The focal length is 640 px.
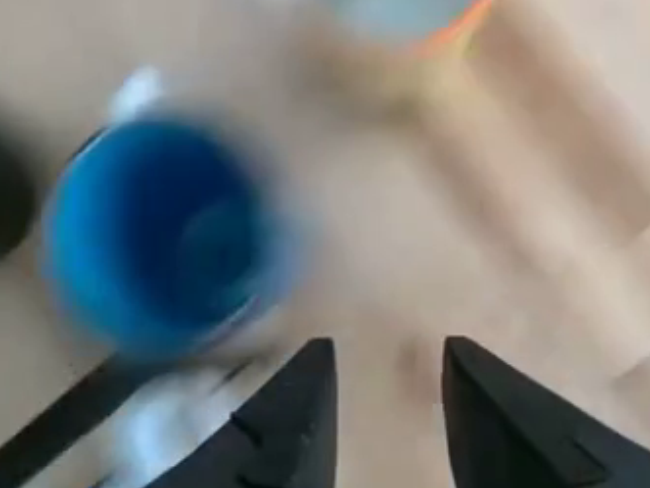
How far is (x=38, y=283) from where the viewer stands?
34.2cm

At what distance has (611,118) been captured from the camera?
31.3cm

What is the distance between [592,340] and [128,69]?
0.906 feet

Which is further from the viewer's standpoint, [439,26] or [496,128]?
[496,128]

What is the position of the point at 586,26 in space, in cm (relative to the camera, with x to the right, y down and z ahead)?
(13.0, -10.8, 31.7)

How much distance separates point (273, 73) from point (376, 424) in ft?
0.614

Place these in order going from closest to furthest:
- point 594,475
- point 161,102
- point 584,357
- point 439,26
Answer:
1. point 594,475
2. point 439,26
3. point 584,357
4. point 161,102

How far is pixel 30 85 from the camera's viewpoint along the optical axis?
1.151ft

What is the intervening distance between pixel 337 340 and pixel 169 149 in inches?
5.07

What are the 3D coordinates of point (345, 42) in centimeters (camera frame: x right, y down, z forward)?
(0.7, -7.1, 22.8)

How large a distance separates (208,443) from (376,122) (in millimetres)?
274

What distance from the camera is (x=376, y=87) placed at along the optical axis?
0.326 metres

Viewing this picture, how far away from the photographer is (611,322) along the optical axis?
0.306 meters

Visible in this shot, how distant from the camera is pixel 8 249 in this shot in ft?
1.122

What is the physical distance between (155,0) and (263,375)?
8.15 inches

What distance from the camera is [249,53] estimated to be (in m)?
0.337

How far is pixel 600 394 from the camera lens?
304 millimetres

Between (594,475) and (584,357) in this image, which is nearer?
(594,475)

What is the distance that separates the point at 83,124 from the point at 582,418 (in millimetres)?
326

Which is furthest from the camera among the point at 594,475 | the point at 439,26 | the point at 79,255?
the point at 79,255

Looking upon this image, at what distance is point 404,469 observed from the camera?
1.025ft

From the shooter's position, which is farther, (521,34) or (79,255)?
(521,34)

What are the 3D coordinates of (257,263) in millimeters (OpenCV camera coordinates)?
(-34, 10, 324)
